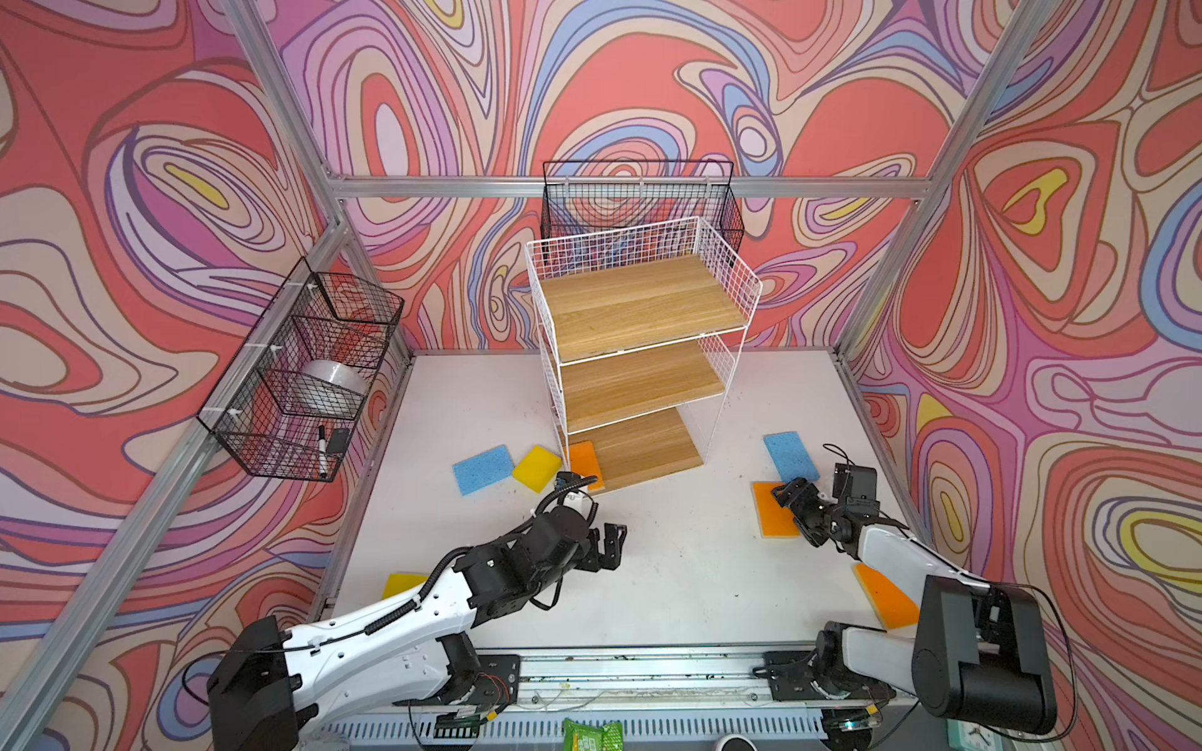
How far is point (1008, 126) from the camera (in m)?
0.777
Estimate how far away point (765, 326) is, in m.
1.237
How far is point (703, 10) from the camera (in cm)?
75.4
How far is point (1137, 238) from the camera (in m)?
0.586
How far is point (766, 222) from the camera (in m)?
1.020
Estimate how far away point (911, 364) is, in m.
1.013
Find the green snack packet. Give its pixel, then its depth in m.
(610, 736), 0.688 m
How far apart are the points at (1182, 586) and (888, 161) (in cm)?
79.9
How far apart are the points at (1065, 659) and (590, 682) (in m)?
0.711
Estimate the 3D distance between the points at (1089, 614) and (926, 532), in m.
0.328
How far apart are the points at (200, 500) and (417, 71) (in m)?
0.761
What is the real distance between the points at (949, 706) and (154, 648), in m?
0.873
